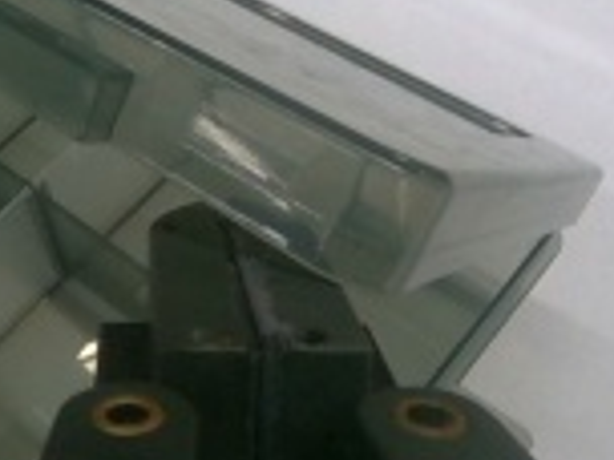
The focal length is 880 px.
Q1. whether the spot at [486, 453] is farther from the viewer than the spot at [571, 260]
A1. No.

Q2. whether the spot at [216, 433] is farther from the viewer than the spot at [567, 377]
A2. No.

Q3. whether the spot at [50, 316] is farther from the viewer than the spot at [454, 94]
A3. No.

